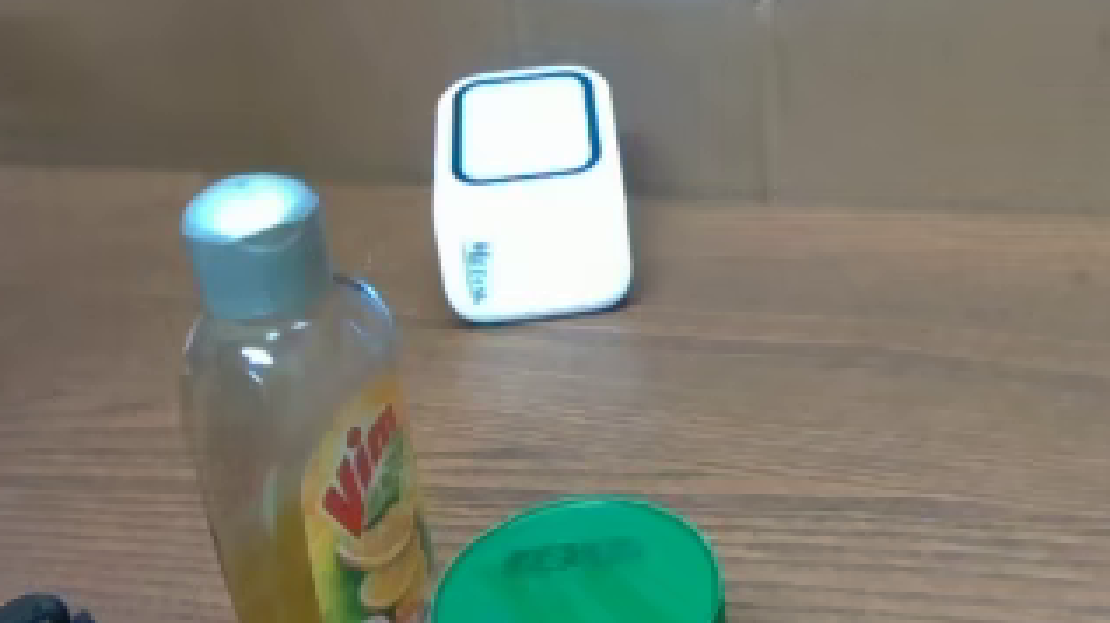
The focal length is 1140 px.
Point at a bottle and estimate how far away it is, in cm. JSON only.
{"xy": [295, 418], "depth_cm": 27.1}
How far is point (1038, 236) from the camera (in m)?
0.586
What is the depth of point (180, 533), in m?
0.414
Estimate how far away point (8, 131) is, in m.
0.849
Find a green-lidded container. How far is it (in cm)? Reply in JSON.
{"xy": [583, 596], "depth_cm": 25.1}
